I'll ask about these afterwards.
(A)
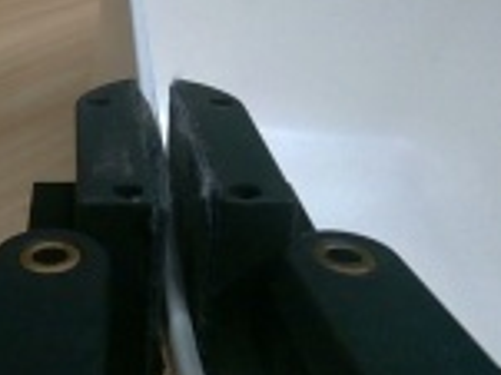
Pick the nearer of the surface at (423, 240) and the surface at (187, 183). The closer one is the surface at (187, 183).
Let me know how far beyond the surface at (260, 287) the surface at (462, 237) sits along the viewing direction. Roughly 22.0 cm.
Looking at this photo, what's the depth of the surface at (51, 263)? The surface at (51, 263) sits about 7.3 cm away.
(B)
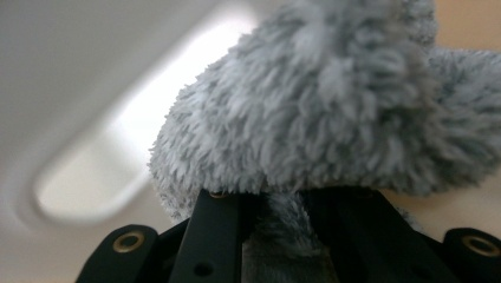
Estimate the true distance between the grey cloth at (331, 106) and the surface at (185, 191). About 5.2 cm.
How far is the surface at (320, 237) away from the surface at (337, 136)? About 3.3 cm, straight-line.
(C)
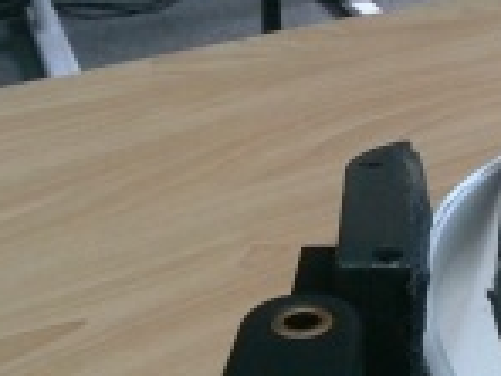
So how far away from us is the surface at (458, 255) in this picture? The camera is 12.2 cm from the surface at (458, 255).
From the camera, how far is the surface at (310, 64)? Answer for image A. Approximately 30.3 cm.
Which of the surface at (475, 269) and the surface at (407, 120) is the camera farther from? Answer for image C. That would be the surface at (407, 120).
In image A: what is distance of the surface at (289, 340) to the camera About 7.7 cm.
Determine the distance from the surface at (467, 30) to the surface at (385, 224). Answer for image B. Just about 18.8 cm.
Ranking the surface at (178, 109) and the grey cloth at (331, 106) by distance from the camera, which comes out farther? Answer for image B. The surface at (178, 109) is further.
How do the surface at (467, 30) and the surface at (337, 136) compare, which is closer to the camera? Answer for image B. The surface at (337, 136).
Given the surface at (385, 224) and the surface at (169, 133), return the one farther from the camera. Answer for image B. The surface at (169, 133) lies farther out.
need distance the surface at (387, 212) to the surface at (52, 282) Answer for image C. Straight line: 23.9 cm.
